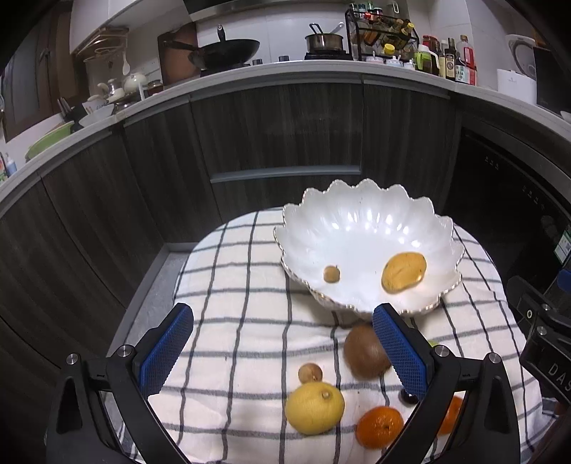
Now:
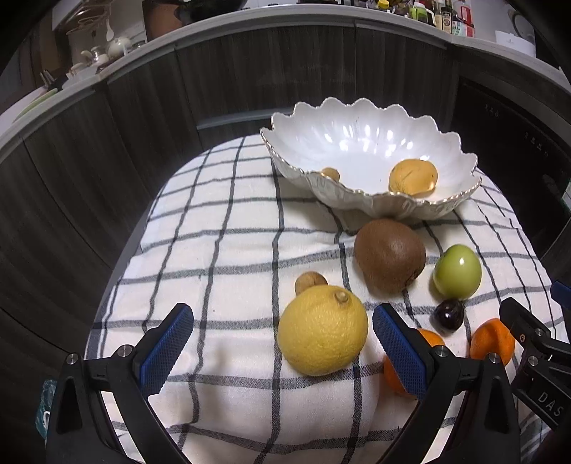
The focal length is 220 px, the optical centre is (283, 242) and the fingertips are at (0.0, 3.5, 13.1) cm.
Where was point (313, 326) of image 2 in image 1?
[307, 411]
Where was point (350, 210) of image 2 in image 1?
[344, 311]
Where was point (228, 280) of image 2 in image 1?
[248, 362]
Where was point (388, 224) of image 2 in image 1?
[369, 333]
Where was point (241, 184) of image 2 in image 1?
[256, 272]
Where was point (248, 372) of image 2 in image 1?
[263, 428]
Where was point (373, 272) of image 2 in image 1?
[356, 366]
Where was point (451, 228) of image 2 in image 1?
[432, 314]
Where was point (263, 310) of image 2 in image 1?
[274, 387]
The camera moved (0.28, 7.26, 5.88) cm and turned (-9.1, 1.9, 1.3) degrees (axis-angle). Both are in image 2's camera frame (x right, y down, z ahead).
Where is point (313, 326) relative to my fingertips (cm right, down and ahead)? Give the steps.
Match in image 1: (307, 411)
Lens distortion: too large to triangulate
Depth by eye ~ 10.3 cm
Right of the camera ~ 1.5 cm
Down from the camera ~ 4.2 cm
Offset = (right, down, depth) - fingertips = (1.5, 4.2, 10.3) - (0.0, 3.5, 13.1) = (1.5, 0.7, -2.8) cm
Between the fingers? maybe
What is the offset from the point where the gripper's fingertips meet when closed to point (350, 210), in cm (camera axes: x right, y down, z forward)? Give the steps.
Match in image 1: (344, 311)
Lens distortion: too large to triangulate
Depth by eye ~ 23.4 cm
Right of the camera ~ 7.5 cm
Down from the camera ~ -3.5 cm
Offset = (right, down, depth) - fingertips = (7.5, -3.5, 23.4) - (0.0, 3.5, 13.1) = (7.5, -7.0, 10.3) cm
Between the fingers? no
